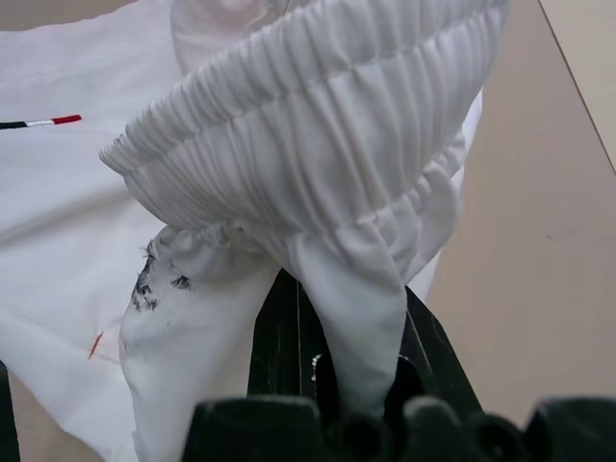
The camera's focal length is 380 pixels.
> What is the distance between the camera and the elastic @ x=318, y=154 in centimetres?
5.9 cm
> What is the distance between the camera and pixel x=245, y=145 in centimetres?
6.1 cm
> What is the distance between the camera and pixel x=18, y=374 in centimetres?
15.9 cm
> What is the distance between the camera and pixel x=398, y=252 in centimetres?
6.4 cm
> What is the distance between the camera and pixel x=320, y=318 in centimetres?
6.1 cm
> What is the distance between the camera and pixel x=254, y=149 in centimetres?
6.1 cm
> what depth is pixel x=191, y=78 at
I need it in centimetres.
6.2 cm
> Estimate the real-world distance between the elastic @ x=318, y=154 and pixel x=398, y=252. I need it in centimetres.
2.1 cm
